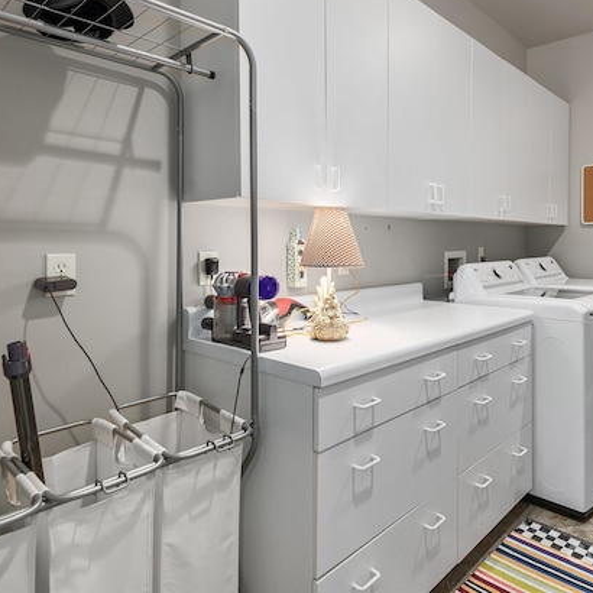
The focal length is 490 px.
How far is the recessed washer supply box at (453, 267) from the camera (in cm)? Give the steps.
Endpoints: (452, 251), (452, 288)
True span ≈ 22.2 cm
Span in pixels = 288 - 251 = 37 px
Depth = focal length × true span / span in pixels = 490 × 22.2 / 37 = 294.0 cm
